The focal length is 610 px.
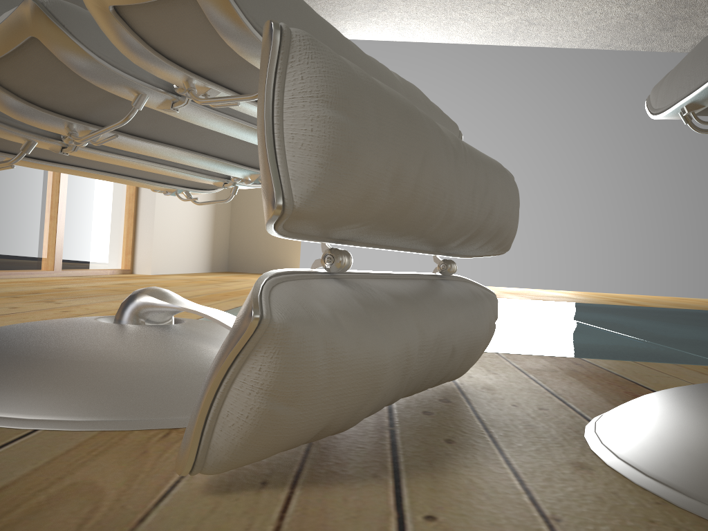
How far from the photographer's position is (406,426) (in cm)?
59

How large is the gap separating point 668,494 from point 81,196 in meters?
3.52

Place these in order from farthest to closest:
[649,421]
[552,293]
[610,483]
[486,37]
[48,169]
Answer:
[486,37] → [552,293] → [48,169] → [649,421] → [610,483]

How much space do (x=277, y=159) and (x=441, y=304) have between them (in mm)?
330

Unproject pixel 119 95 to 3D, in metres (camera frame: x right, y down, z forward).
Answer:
(-0.22, -0.14, 0.56)

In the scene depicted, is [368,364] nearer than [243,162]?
Yes

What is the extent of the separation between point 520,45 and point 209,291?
15.7 feet

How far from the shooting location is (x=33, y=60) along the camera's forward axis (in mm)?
518

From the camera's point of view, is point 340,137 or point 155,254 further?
point 155,254

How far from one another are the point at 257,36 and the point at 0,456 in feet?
1.17

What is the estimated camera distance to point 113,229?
3.88 m

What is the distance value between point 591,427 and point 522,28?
5768mm

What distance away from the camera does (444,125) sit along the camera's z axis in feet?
2.70

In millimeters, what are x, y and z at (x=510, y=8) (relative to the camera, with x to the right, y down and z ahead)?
(1366, -2080, 5344)

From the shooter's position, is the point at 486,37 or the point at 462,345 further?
the point at 486,37

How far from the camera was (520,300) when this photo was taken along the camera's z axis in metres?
3.43

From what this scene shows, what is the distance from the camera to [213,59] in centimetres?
50

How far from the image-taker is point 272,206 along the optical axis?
0.36 m

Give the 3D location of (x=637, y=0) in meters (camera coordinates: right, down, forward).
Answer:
(2.33, -2.03, 5.05)

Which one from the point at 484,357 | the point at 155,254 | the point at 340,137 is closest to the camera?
the point at 340,137

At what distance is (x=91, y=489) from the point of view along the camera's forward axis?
39 cm

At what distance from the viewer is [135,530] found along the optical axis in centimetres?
34

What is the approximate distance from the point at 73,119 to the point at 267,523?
44cm
